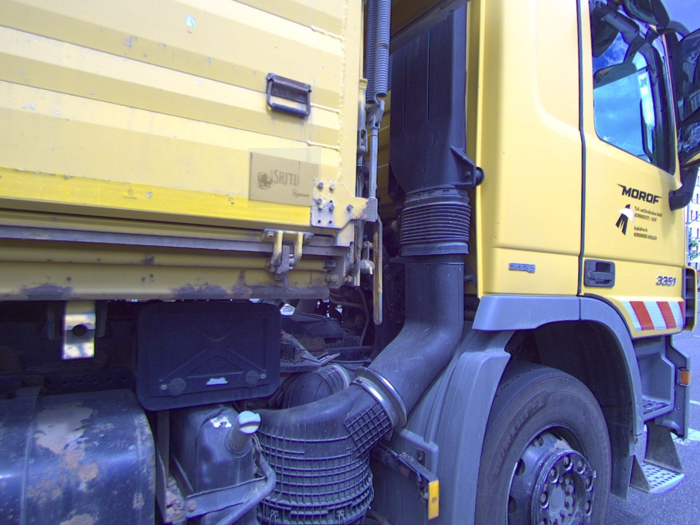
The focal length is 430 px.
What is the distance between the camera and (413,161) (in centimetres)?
177

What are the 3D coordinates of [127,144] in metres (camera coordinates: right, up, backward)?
(-0.66, 0.33, -1.24)

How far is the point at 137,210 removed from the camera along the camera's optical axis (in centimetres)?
124

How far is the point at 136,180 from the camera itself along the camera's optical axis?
1.26 meters

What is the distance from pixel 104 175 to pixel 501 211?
4.11 ft

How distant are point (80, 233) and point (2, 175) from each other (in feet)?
0.74

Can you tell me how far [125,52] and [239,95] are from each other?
0.90 ft

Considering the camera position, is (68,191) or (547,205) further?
(547,205)

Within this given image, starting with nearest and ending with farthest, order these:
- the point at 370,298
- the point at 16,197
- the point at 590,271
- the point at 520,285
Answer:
the point at 16,197 < the point at 520,285 < the point at 590,271 < the point at 370,298

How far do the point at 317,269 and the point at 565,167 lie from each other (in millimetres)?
1511

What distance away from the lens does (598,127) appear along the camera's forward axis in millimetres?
1943

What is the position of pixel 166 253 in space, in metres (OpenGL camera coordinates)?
(-0.44, 0.02, -1.02)

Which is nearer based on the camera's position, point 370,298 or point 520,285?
point 520,285

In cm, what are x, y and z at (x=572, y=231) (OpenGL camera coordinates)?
(99, 13, -197)

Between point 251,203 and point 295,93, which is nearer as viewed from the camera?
point 295,93

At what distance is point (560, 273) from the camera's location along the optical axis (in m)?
1.77

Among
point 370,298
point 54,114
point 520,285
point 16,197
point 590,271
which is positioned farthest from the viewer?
point 370,298

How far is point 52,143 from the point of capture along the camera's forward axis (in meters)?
1.12

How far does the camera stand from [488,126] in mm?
1652

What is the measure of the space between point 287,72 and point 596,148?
5.20 ft

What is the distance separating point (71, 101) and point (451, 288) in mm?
1497

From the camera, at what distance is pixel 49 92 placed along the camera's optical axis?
1.11 meters

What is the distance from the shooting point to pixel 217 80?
42.1 inches
